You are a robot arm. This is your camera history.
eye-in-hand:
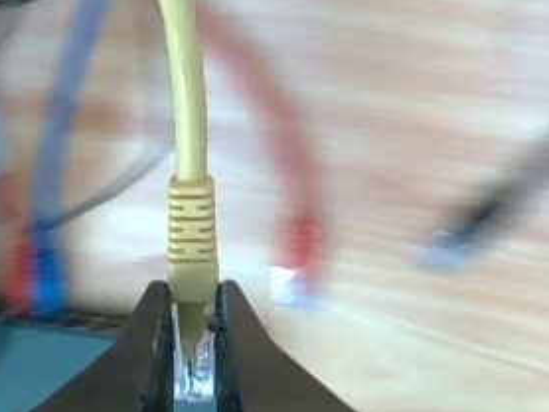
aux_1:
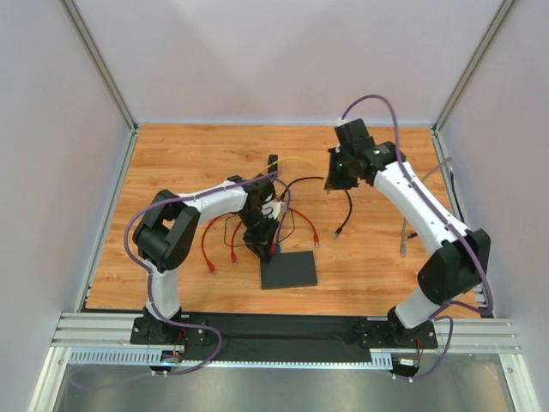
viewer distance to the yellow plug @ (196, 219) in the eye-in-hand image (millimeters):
125
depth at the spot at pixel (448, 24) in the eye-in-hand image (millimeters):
296
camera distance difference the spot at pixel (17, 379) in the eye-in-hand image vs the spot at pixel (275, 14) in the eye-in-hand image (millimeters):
56
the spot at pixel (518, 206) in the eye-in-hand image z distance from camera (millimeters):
314
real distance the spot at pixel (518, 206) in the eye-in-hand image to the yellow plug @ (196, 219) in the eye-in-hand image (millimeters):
218
